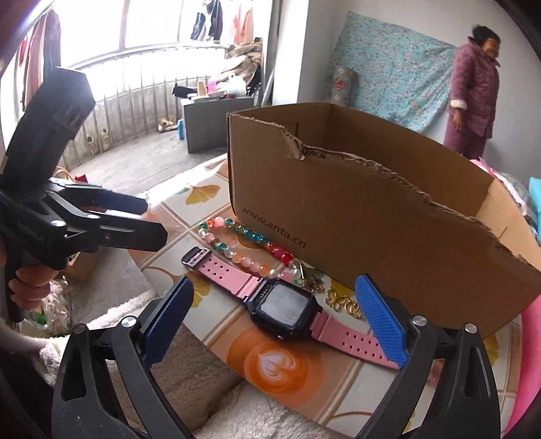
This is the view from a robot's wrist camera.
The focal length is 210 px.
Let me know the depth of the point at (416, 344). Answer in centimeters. Around 4.9 cm.
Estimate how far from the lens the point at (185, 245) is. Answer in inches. It's about 6.1 in away.
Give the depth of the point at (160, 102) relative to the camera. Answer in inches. Maybe 71.4 in.
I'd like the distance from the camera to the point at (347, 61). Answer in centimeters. The depth is 152.8 cm.
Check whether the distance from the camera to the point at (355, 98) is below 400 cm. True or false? true
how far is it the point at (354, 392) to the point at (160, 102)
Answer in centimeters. About 265.8 cm.
